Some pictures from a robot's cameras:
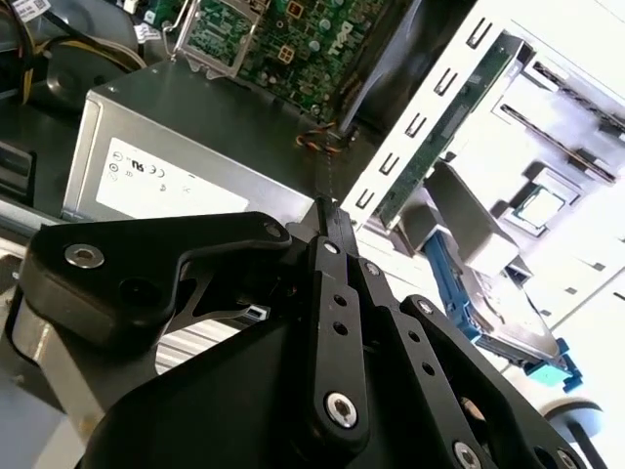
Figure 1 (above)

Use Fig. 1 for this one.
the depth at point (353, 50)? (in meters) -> 0.306
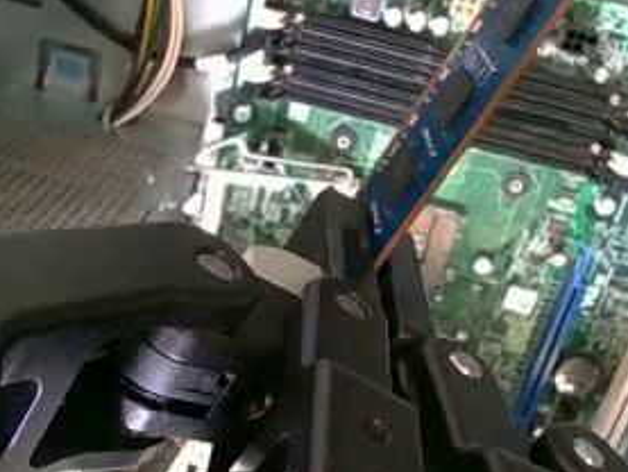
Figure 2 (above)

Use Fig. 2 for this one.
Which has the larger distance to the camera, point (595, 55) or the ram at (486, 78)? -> point (595, 55)
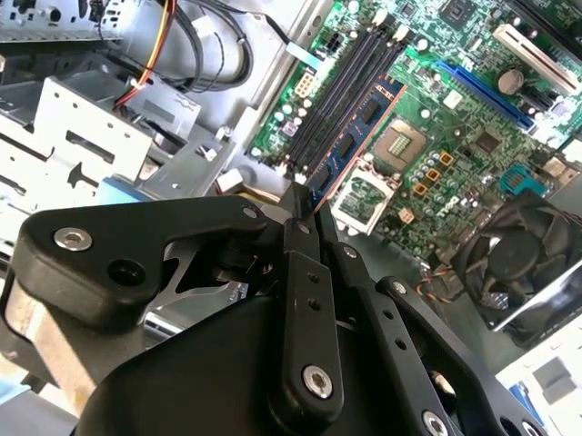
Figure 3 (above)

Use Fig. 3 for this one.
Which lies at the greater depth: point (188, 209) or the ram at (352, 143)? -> ram at (352, 143)
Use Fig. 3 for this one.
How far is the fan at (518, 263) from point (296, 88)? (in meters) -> 0.226
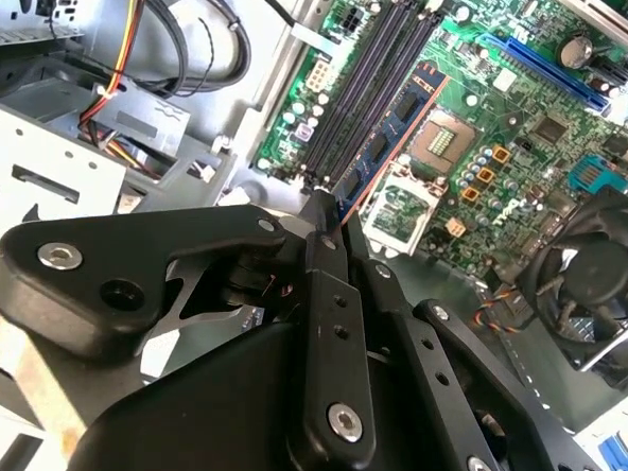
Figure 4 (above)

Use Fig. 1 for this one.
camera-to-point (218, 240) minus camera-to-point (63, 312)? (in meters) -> 0.030
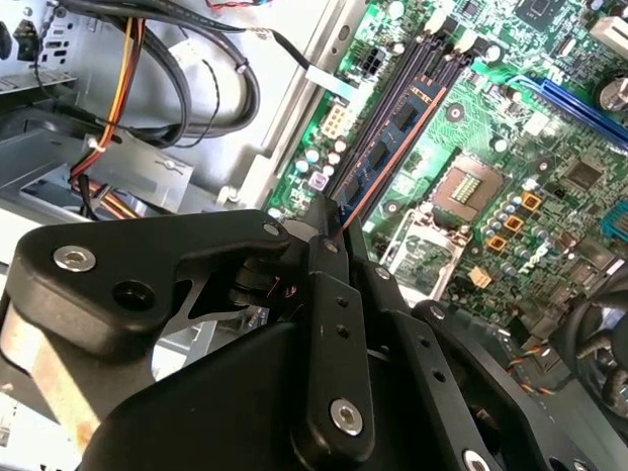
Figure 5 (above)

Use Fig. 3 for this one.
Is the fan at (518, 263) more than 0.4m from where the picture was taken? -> No
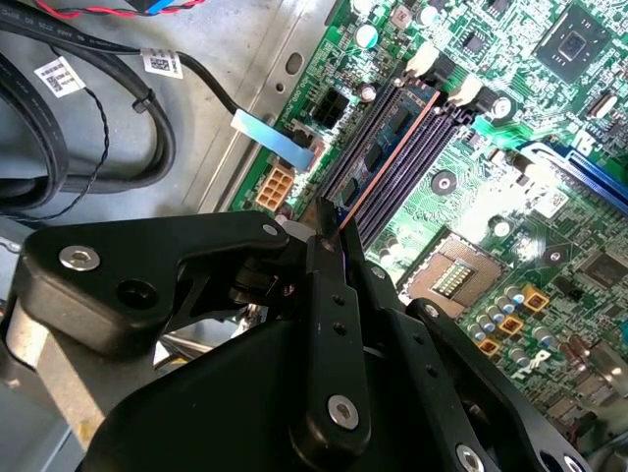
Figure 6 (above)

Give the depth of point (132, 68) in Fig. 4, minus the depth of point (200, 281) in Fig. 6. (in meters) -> 0.202
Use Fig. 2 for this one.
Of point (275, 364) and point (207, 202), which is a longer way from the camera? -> point (207, 202)
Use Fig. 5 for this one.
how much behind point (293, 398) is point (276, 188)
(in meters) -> 0.212
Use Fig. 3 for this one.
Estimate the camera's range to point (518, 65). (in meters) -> 0.301
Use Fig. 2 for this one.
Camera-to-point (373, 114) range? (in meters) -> 0.364
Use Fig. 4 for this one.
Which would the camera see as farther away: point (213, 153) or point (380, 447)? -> point (213, 153)
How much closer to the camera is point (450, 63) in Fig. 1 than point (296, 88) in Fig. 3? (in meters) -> 0.144
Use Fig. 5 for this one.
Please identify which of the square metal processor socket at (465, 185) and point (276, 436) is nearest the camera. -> point (276, 436)
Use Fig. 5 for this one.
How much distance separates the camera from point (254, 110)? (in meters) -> 0.262
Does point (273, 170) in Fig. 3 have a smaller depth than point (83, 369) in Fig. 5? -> No
